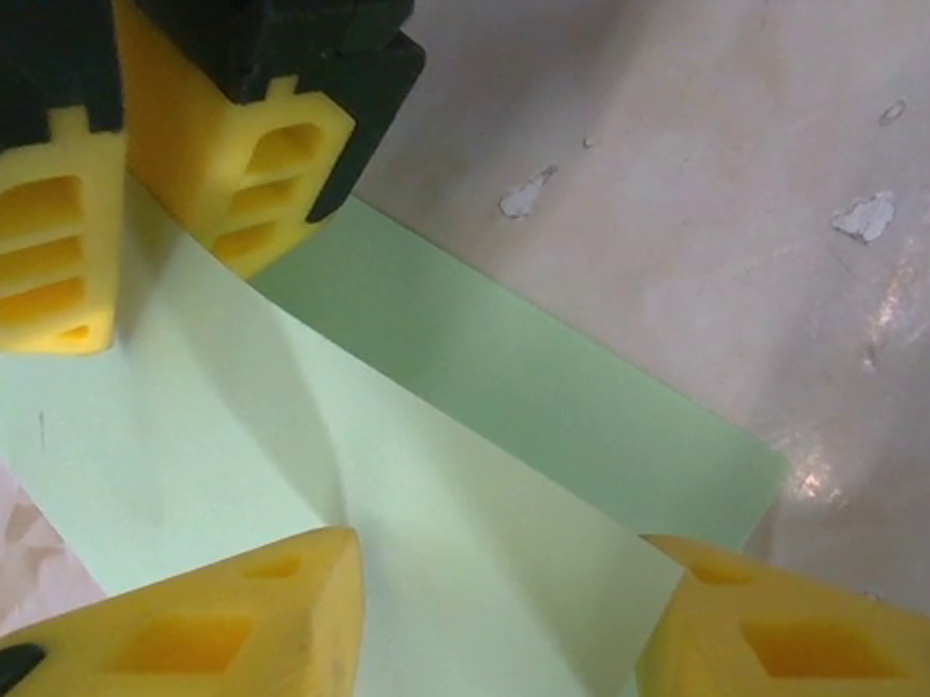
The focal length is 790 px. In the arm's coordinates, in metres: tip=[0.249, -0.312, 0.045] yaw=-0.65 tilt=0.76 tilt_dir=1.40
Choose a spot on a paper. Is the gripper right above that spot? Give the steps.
Paper: pixel (636, 449)
Spot straight below the gripper: (582, 542)
Error right in the image ~ 0.010 m
Error up in the image ~ 0.014 m
Image right, in the arm's axes = (cos(yaw), sin(yaw)) = (cos(-0.65), sin(-0.65)) = (0.796, -0.605)
Image up, in the arm's axes = (-sin(yaw), cos(yaw)) = (0.605, 0.796)
Move = error right * image right + error up * image up = 0.010 * (0.796, -0.605) + 0.014 * (0.605, 0.796) = (0.016, 0.005) m
Target = tip + move = (0.249, -0.312) + (0.016, 0.005) = (0.265, -0.307) m
Distance to move = sqrt(0.016**2 + 0.005**2) = 0.017 m
Lined up (within 0.02 m)? 0.017 < 0.02, so yes
